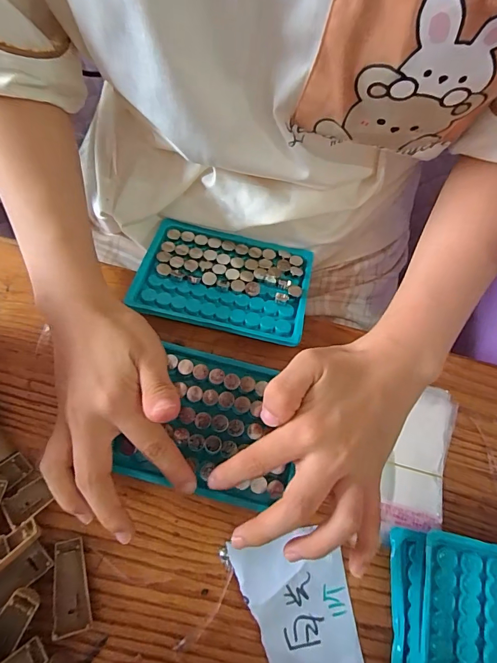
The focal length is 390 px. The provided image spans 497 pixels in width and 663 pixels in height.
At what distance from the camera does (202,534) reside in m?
0.258

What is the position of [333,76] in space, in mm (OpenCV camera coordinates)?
(44, -131, 203)

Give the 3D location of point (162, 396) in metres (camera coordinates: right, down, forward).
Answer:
(-0.048, 0.037, 0.222)

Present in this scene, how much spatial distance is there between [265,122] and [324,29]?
67mm

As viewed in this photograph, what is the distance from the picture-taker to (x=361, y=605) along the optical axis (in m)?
0.247

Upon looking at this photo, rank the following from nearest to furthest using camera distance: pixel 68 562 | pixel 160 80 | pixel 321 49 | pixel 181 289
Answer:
pixel 321 49 < pixel 160 80 < pixel 68 562 < pixel 181 289

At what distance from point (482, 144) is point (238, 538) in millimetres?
282

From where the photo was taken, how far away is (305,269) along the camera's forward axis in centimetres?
32.6

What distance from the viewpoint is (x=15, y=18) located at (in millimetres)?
224

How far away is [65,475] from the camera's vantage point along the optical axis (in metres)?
0.228

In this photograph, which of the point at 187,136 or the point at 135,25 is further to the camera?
the point at 187,136

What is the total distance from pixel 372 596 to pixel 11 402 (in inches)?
10.79

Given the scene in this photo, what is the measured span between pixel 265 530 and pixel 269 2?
265 millimetres

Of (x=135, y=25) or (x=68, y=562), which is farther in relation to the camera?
(x=68, y=562)

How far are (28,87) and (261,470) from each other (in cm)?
28.4

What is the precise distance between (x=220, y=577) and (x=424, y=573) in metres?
0.124

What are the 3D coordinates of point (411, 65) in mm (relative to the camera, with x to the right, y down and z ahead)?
(77, -125, 185)

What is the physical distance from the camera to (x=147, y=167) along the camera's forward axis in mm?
323

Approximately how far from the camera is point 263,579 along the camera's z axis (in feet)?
0.808

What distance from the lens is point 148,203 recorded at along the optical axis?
32.6 centimetres

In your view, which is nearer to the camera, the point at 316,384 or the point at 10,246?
the point at 316,384

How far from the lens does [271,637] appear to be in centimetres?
23.7

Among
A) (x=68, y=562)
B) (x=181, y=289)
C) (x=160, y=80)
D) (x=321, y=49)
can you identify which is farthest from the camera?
(x=181, y=289)
